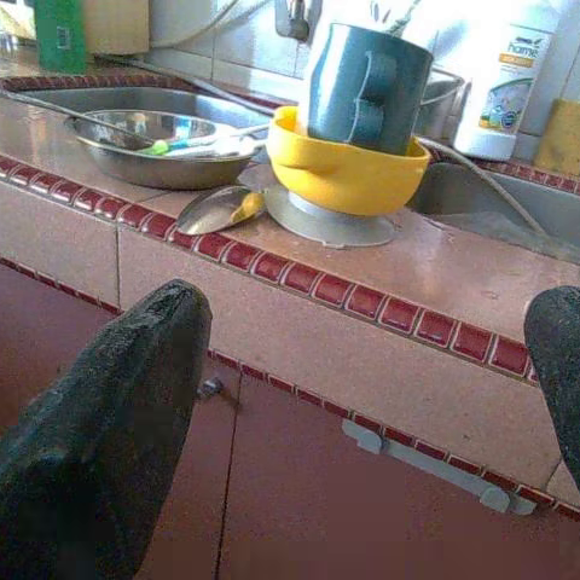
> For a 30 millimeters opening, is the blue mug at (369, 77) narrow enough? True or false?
False.
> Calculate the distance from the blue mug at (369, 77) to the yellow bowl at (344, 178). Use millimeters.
56
